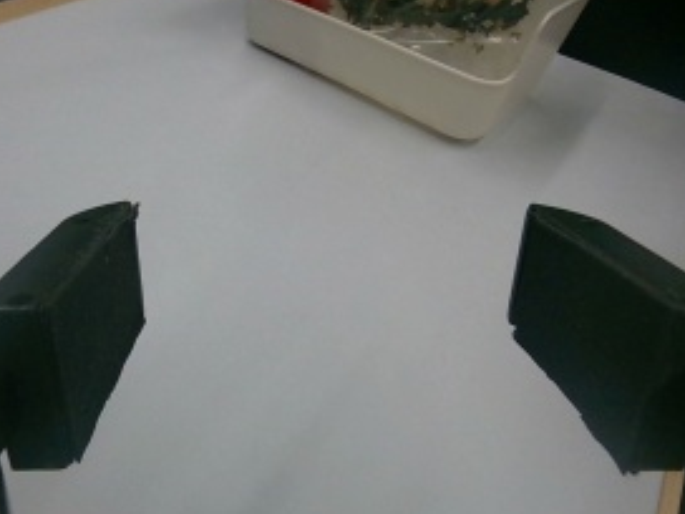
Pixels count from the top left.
### What's the camera's distance to the surface at (373, 112)? A rough figure will do.
Around 403 millimetres.

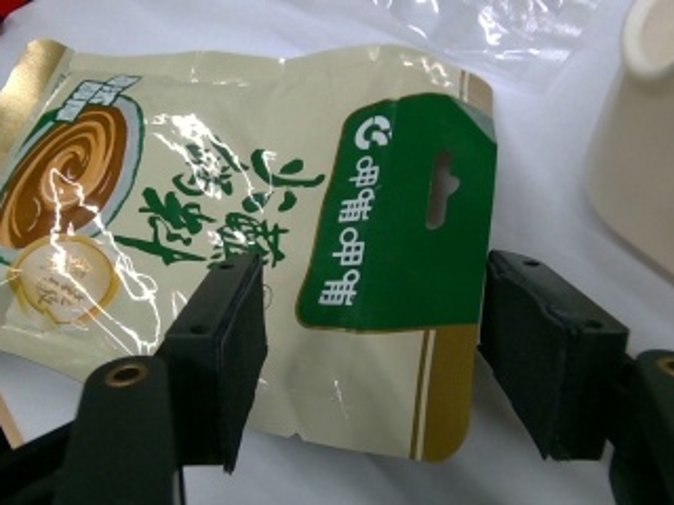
### What's the camera's distance to the surface at (565, 66)? A rough figure will do.
Around 151 millimetres.

